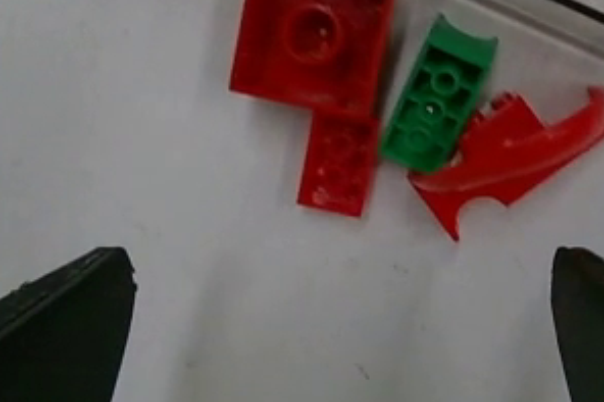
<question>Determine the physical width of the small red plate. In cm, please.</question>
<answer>1.7 cm</answer>
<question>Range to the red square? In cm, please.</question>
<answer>17.5 cm</answer>
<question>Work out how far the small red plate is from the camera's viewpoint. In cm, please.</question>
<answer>18.9 cm</answer>
